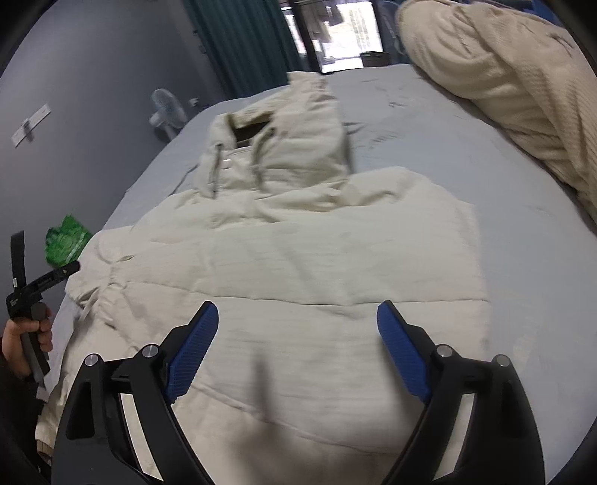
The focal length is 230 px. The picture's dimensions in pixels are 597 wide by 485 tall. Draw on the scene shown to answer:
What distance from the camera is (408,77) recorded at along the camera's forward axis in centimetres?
56.9

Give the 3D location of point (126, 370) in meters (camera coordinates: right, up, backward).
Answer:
(-0.061, -0.045, -0.054)

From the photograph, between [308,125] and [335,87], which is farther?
[335,87]

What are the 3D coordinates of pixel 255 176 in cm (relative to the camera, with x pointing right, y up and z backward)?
(-6.0, 9.1, -29.5)

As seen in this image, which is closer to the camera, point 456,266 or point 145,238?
point 456,266

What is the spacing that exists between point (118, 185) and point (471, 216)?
1.95 meters

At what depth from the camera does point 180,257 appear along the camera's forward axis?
9.89 inches

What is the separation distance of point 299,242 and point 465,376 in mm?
171

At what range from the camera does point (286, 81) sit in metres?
1.91

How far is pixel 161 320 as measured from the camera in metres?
0.20

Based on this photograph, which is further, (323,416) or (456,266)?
(456,266)

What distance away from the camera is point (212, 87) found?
6.635ft

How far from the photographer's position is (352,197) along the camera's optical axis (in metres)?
0.25

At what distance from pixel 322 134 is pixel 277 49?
221.7 cm

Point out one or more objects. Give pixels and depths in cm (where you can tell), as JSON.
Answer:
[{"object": "cream knitted blanket", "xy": [503, 81]}, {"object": "grey sheet", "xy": [485, 179], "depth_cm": 26.7}, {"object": "cream padded jacket", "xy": [298, 261], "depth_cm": 19.7}]

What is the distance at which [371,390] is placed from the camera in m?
0.12

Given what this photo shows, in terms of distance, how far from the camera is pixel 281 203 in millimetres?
280

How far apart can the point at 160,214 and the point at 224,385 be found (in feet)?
1.12
